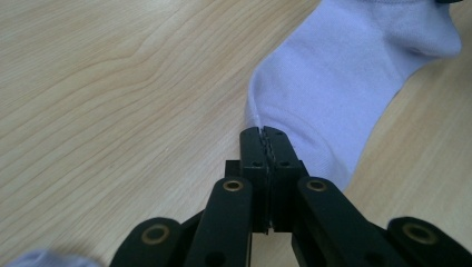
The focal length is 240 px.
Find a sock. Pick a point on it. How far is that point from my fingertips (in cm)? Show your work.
Where the fingertips would meet: pixel (256, 149), depth ≈ 11.4 cm
Sock: pixel (328, 80), depth ≈ 16.0 cm
Ahead = object depth - fingertip depth = 16.0 - 11.4 = 4.6 cm
Right of the fingertips ≈ 5.2 cm
Down from the fingertips ≈ -4.3 cm
Straight-line distance = √(ahead² + right² + down²) = √(4.6² + 5.2² + (-4.3)²) = 8.2 cm
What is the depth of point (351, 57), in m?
0.17
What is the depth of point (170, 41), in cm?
17.9
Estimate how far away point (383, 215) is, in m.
0.14
